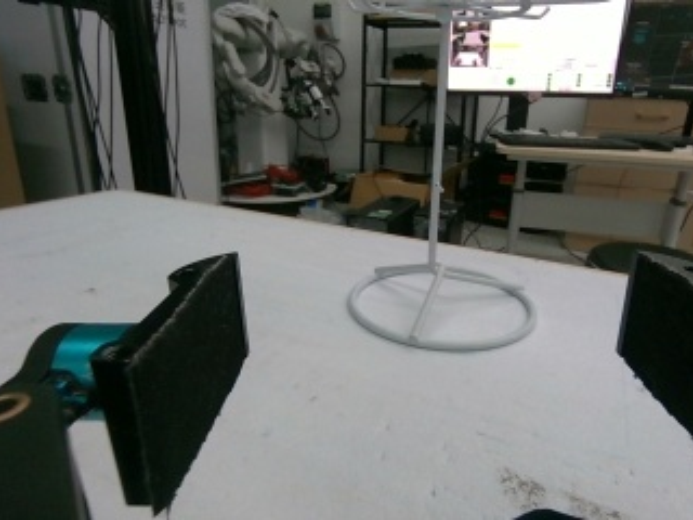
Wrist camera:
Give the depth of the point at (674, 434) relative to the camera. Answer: 0.211 m
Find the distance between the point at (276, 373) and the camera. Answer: 0.264 m
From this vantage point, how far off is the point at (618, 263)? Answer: 1.078 m
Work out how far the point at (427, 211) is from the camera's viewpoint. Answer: 1.906 m
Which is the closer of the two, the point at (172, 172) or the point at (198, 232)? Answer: The point at (198, 232)
